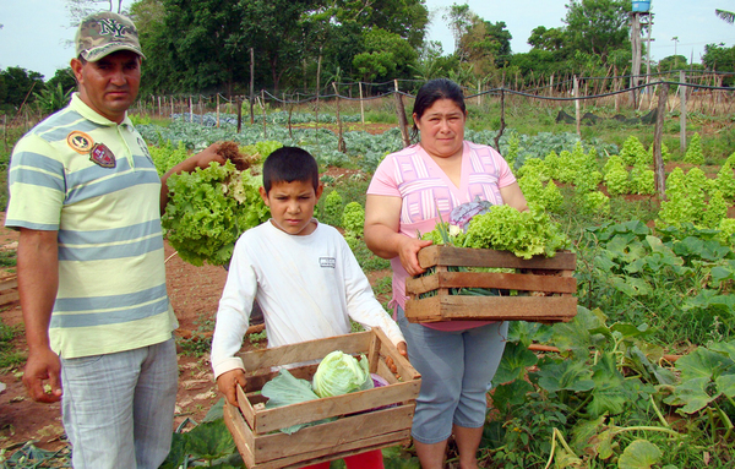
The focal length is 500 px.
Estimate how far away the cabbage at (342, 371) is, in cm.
183.9
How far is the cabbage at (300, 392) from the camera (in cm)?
181.7
